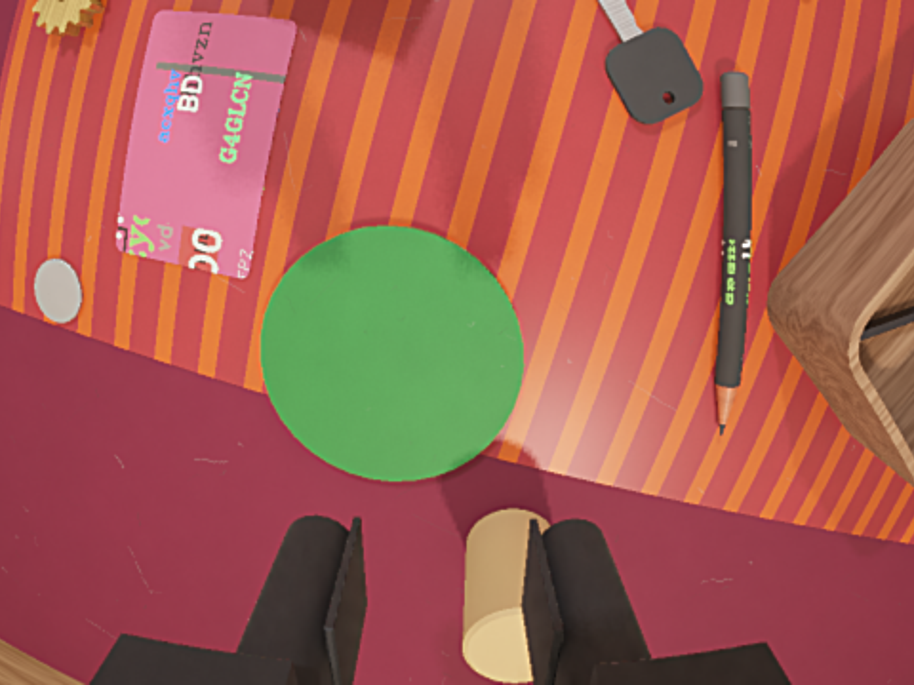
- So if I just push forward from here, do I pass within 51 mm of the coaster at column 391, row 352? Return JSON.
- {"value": true}
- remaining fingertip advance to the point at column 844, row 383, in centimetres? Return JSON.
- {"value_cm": 4.6}
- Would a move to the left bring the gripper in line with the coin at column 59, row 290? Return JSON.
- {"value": true}
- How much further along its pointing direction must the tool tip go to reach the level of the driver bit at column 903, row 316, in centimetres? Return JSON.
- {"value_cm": 7.4}
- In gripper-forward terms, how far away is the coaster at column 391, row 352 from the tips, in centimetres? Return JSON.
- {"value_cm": 8.6}
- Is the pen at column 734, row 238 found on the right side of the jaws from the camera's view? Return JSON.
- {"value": true}
